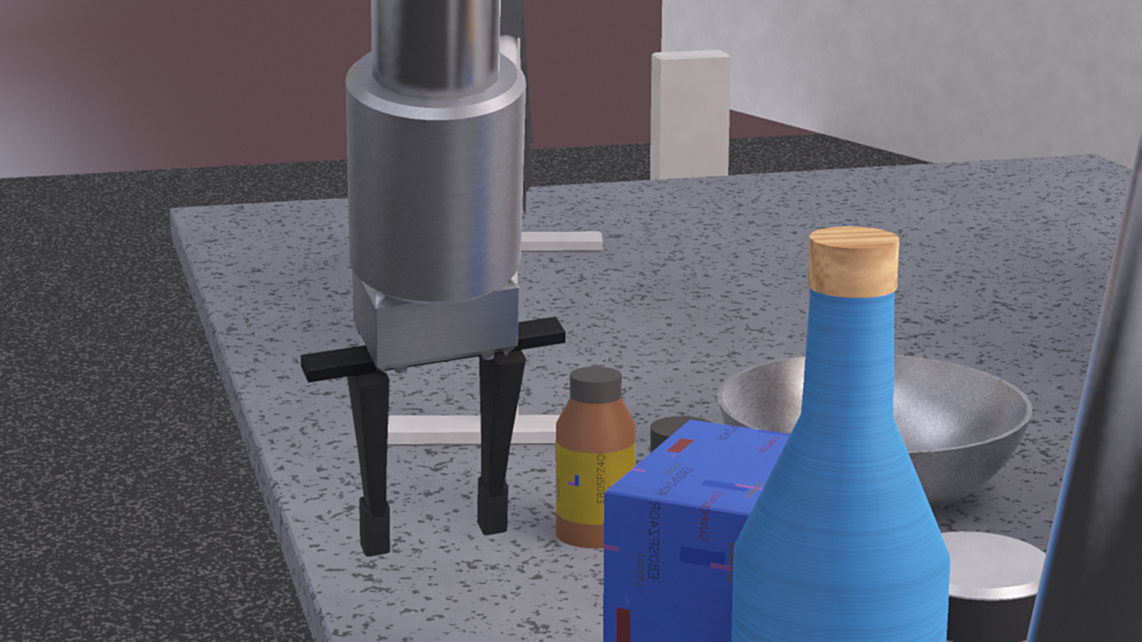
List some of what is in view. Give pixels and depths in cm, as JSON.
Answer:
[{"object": "bottle", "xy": [591, 453], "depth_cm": 121.6}]

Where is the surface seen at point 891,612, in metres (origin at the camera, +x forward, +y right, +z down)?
(0.717, 0.108, 0.098)

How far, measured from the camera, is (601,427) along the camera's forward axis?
3.985 feet

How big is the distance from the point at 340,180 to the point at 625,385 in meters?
3.86

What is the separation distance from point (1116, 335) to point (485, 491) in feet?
1.35

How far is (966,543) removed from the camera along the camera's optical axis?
1150 mm

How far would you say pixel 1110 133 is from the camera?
16.361ft

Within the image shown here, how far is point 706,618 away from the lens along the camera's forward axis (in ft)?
2.69

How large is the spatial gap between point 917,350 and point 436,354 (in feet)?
2.86

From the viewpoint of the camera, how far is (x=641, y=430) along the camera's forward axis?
1430 millimetres

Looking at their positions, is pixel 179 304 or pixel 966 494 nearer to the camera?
pixel 966 494

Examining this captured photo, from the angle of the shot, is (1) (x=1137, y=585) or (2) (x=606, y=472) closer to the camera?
(1) (x=1137, y=585)

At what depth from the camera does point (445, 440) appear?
1.40 metres

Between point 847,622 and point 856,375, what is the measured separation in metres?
0.08

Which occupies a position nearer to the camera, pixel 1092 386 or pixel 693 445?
pixel 1092 386

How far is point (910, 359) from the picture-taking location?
1382 mm

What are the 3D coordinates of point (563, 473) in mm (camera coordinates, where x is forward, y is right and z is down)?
(1229, -4, 89)

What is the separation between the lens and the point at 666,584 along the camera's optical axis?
0.82 metres
